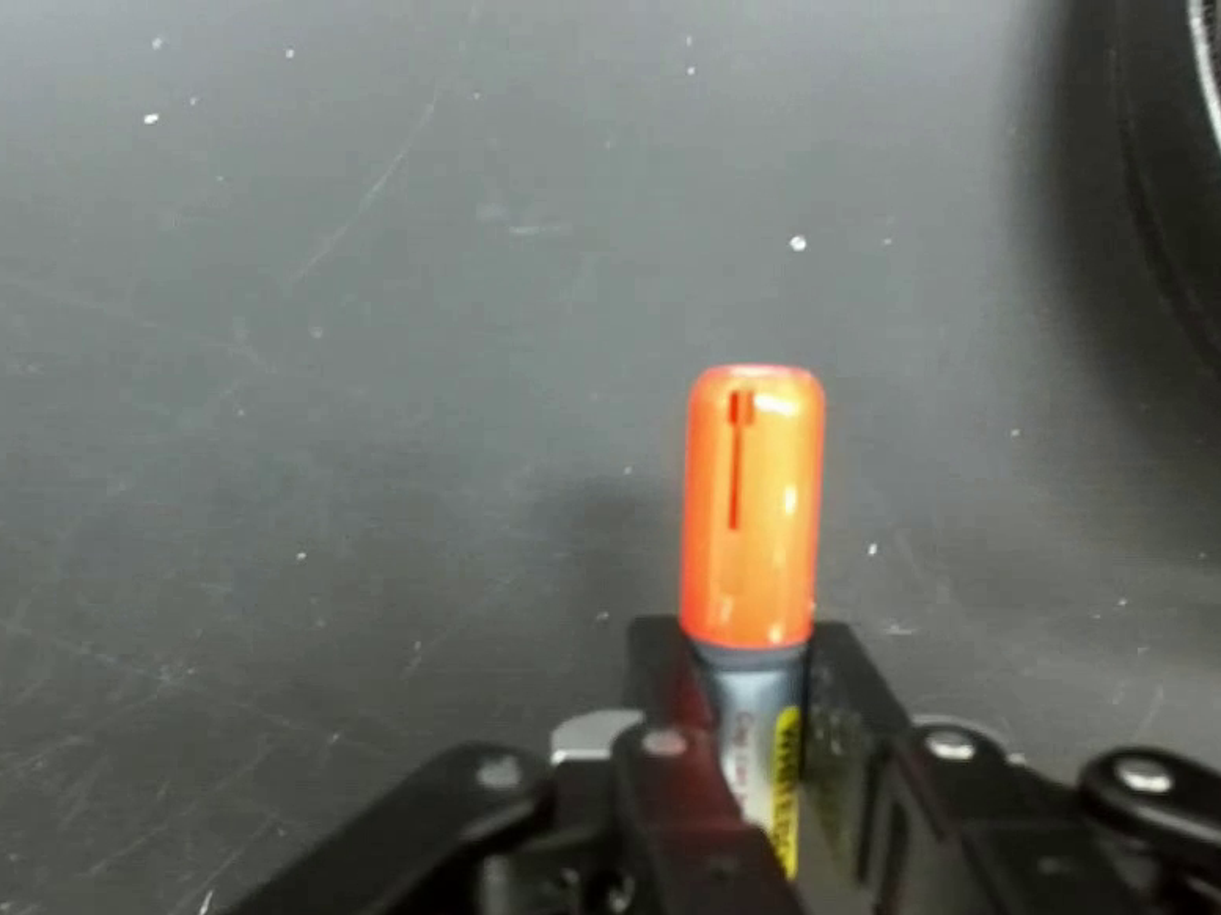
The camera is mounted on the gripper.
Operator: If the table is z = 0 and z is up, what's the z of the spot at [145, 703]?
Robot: It's 0.000m up.
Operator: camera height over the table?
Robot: The camera is at 0.223m.
